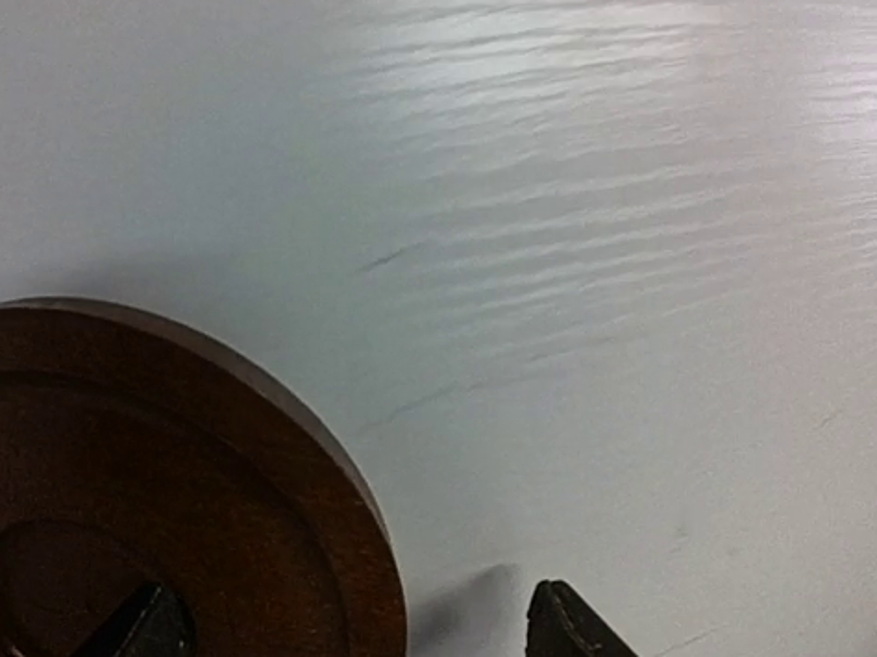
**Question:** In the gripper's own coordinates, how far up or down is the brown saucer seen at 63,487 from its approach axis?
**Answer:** up: 0.9 inches

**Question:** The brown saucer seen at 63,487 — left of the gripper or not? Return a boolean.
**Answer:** true

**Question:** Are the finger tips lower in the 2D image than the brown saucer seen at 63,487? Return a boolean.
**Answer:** true

